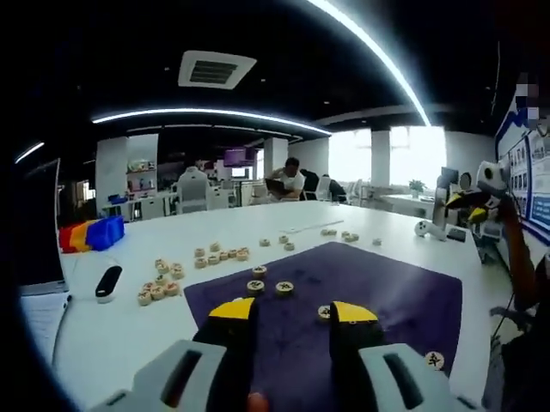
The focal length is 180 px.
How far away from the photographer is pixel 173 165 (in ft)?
15.183

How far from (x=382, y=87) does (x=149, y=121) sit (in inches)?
207.31

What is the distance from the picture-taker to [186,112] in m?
3.159

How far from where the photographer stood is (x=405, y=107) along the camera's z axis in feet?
9.373

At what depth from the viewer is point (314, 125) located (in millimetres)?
4857

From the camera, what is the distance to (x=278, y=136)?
20.494 feet

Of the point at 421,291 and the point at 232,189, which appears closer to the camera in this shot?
the point at 421,291

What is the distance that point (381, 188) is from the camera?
453.6 centimetres

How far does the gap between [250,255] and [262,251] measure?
3.7 centimetres

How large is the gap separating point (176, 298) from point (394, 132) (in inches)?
214.81

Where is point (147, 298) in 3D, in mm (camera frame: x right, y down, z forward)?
(-218, 120, 198)

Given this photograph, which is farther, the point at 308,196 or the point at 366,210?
the point at 308,196

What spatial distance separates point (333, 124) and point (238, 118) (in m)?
2.835

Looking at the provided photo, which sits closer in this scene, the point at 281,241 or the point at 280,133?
the point at 281,241

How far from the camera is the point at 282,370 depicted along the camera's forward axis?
0.131m

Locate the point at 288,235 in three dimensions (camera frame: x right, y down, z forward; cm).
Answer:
(0.0, 4.5, 55.0)

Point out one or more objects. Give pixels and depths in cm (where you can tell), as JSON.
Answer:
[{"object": "purple chessboard mat", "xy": [378, 279], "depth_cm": 29.1}, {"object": "white table", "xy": [120, 336]}, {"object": "black handset", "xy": [107, 283]}]

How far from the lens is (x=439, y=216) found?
57.6 centimetres
